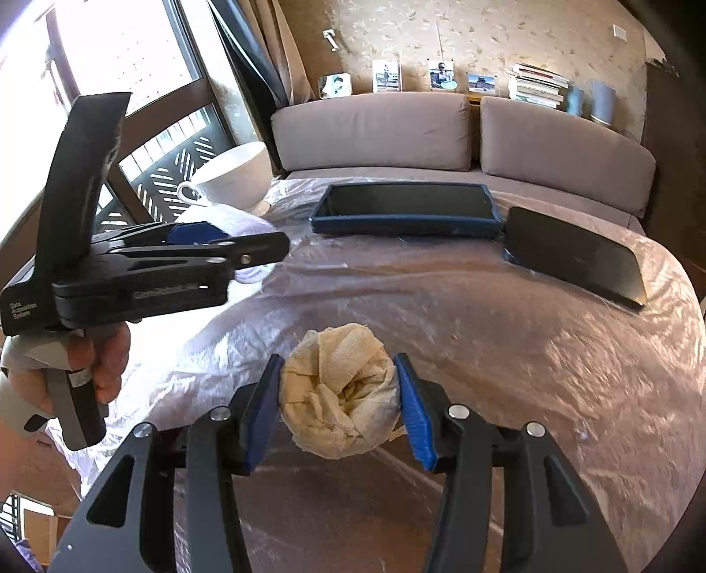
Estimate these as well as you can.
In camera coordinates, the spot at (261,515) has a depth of 11 cm.
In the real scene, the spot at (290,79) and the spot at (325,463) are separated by 143 cm, point to point.
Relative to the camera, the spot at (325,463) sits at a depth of 12 cm.
